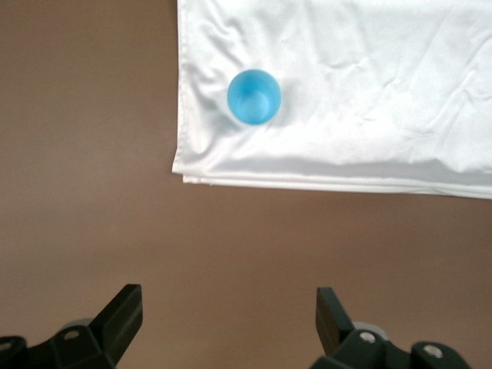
(1) In the image seen by the wrist camera, must the arm shift upward or downward to aim at the blue cup at pixel (254,94)?
(A) up (B) down
Solution: A
(2) How far should the end effector advance along its axis to be level with the blue cup at pixel (254,94)?
(A) 20.0 in (B) 13.2 in
Solution: B
(3) how far left or right do the fingers have to go to be in line with the blue cup at pixel (254,94)
(in inches)
Solution: right by 0.7 in
